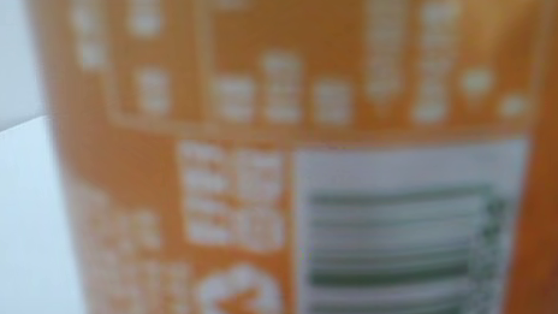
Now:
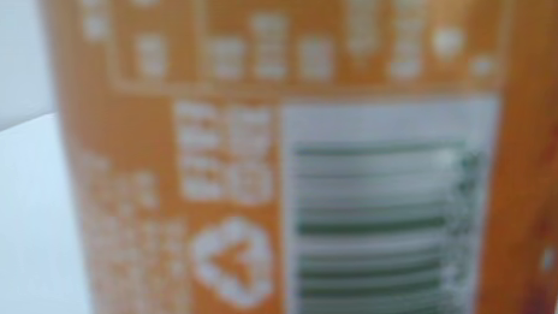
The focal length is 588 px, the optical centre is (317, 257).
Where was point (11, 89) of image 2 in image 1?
[3, 91]
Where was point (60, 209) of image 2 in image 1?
[53, 211]
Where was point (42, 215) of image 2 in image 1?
[34, 218]
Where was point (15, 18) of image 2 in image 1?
[6, 20]
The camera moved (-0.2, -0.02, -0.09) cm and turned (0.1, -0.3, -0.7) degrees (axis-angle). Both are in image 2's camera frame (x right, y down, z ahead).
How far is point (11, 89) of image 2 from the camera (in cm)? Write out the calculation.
In image 1: (3, 91)
Lens distortion: small
Without the rotation = (3, 91) rotated by (-0.1, 0.3, 0.7) degrees = (9, 89)
Parallax in x = 9 − 11 = -2 px, too small to triangulate
Depth by eye ≈ 56.3 cm
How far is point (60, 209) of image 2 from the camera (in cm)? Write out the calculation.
In image 1: (53, 211)
Lens distortion: small
Without the rotation = (53, 211) rotated by (-0.1, 0.3, 0.7) degrees = (57, 209)
Parallax in x = 57 − 60 = -3 px, too small to triangulate
Depth by eye ≈ 38.1 cm
